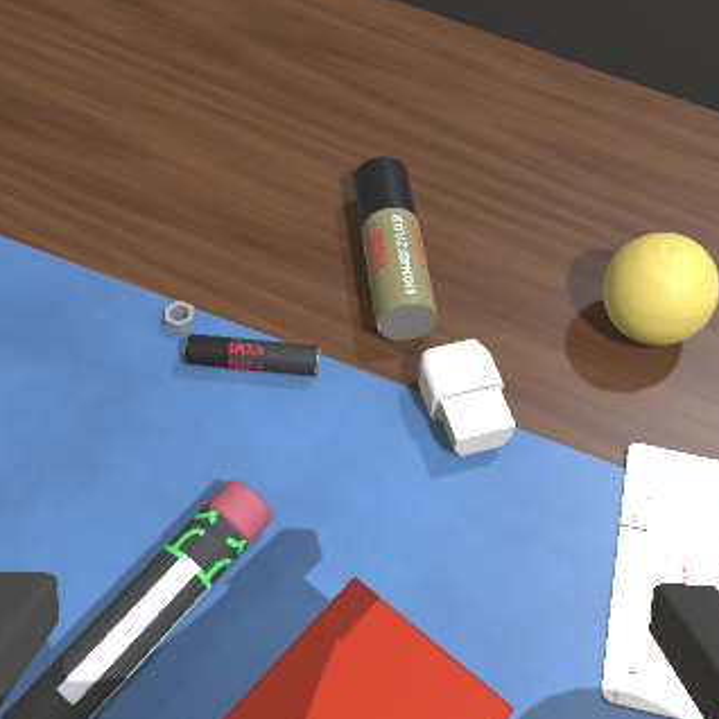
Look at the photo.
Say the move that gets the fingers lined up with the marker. Translate 0.067 meters to the left and 0.065 meters down.
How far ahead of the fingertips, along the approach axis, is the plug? That'd be 0.171 meters.
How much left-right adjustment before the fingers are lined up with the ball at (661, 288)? 0.097 meters to the right to line up with the ball at (661, 288).
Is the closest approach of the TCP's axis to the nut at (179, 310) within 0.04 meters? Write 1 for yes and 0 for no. 0
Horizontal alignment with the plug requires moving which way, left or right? Right!
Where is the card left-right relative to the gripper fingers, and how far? Just about 0.104 meters to the right.
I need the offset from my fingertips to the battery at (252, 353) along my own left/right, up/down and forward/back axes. 0.036 meters to the left, 0.001 meters up and 0.186 meters forward in the gripper frame.
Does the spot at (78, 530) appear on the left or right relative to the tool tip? Left for the spot at (78, 530).
